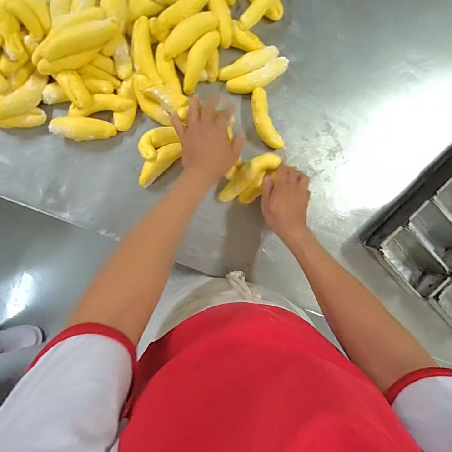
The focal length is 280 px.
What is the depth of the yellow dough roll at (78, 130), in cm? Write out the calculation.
Edges: (48, 128), (116, 130)
Real size ≈ 12.6 cm
Size in pixels = √((116 − 48)² + (130 − 128)²) = 68 px
Depth = focal length × real size ÷ size in pixels = 280 × 12.6 ÷ 68 = 51.9 cm
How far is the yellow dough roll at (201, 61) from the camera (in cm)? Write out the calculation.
Edges: (218, 31), (184, 92)
Real size ≈ 12.9 cm
Size in pixels = √((218 − 184)² + (92 − 31)²) = 70 px
Depth = focal length × real size ÷ size in pixels = 280 × 12.9 ÷ 70 = 51.6 cm
